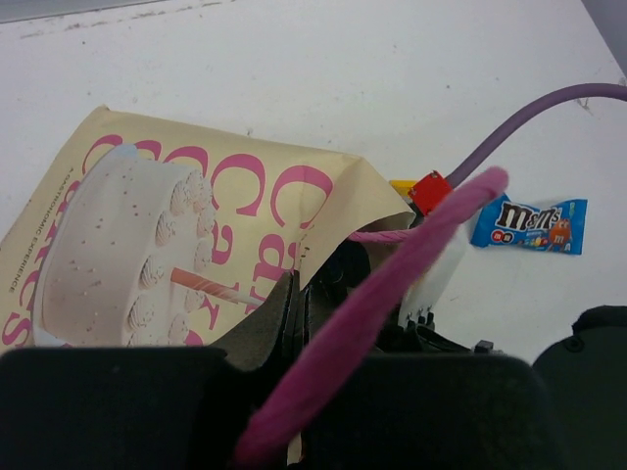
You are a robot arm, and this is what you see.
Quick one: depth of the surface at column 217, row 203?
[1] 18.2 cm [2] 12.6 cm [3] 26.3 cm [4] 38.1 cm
[1]
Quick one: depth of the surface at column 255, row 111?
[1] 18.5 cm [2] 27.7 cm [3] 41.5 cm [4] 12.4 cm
[3]
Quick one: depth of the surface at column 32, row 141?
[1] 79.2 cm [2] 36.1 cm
[2]
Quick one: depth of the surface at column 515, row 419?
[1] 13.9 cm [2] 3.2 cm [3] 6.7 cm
[2]
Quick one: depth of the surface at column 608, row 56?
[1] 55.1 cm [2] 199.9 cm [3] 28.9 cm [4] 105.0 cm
[1]
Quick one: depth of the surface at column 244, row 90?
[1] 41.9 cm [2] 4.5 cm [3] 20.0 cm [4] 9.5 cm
[1]
